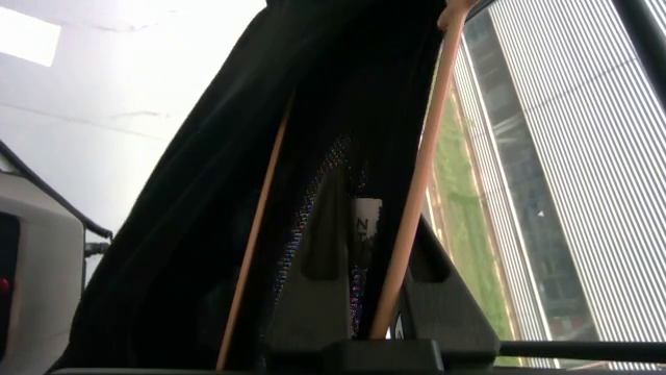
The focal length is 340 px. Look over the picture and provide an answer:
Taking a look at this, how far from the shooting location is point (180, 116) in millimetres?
1218
